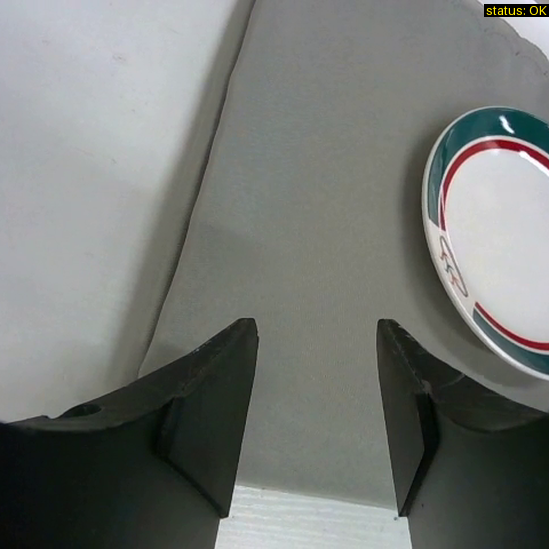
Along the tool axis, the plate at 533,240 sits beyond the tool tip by 15 cm.
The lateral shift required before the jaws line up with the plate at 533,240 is 15 cm to the right.
